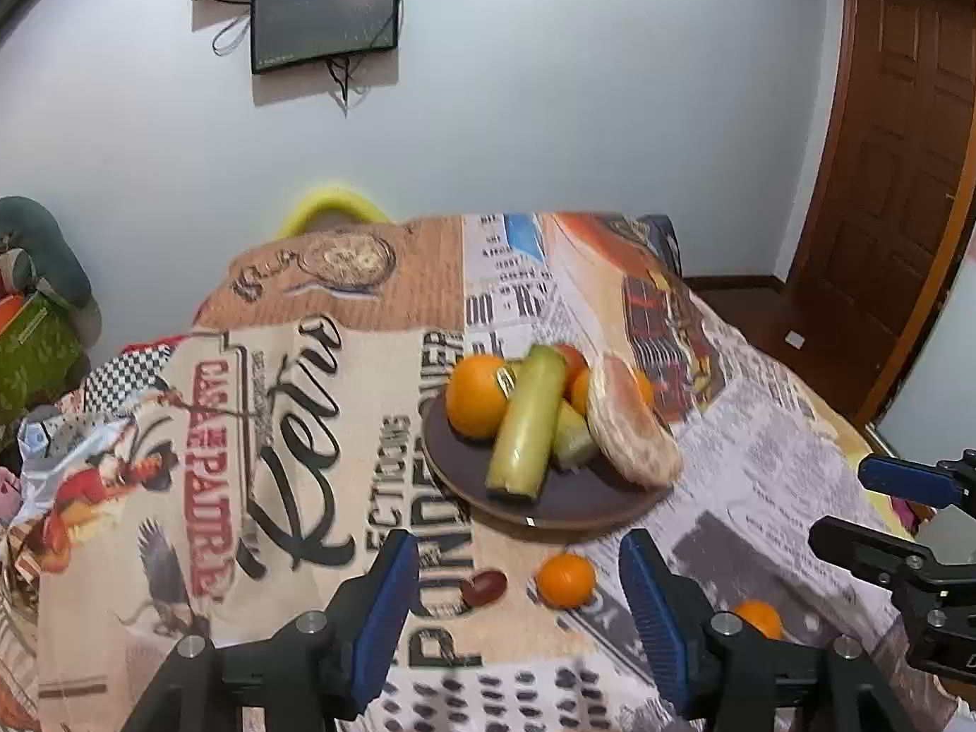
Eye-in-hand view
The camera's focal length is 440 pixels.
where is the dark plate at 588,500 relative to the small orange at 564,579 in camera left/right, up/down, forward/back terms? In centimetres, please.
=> right: 2.2, up: 3.5, forward: 5.9
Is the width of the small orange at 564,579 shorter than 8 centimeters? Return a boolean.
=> True
